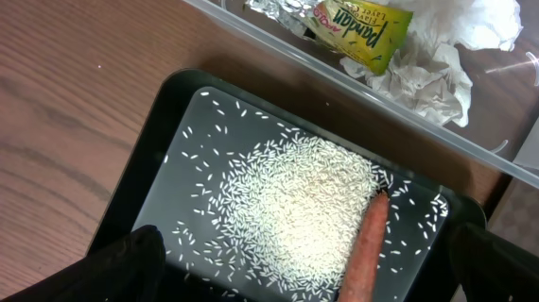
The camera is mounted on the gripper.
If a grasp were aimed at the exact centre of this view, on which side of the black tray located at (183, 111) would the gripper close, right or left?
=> right
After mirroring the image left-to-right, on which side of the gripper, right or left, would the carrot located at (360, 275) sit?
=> left
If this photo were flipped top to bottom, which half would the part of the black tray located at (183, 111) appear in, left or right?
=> left
